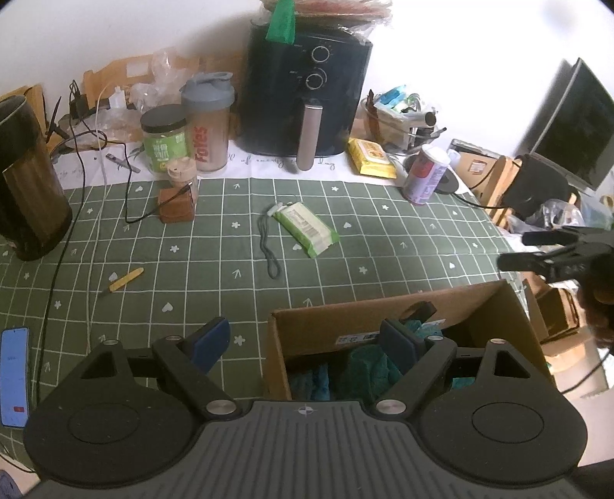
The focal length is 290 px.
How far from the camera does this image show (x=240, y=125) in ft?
1.872

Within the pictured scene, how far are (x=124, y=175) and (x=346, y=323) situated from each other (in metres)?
0.533

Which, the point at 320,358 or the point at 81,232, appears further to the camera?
the point at 81,232

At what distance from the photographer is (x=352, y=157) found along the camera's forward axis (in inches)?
26.00

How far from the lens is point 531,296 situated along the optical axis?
55.1 cm

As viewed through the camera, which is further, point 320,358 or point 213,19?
point 213,19

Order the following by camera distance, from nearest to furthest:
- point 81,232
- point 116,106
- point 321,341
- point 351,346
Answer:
point 321,341 → point 351,346 → point 81,232 → point 116,106

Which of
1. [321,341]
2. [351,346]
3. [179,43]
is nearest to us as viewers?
[321,341]

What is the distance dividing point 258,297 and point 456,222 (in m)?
0.472

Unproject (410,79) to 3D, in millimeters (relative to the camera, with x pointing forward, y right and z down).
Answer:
(808, 352, -578)

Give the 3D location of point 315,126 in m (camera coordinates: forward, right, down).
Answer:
(0.487, 0.015, -0.223)

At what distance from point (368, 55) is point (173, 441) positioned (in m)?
0.611

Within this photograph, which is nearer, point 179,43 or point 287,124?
point 287,124

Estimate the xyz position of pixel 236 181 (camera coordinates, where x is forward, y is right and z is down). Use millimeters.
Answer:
(536, -136, -133)

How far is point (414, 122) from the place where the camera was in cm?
55.3

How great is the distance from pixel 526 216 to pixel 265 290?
0.826m

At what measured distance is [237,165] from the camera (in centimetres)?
56.6

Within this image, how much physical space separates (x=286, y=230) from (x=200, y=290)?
0.175m

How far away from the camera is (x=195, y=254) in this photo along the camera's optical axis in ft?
1.363

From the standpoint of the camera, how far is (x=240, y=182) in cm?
53.5

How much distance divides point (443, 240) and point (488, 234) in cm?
16.8

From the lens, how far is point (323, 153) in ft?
1.999

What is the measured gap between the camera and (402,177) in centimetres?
64.8
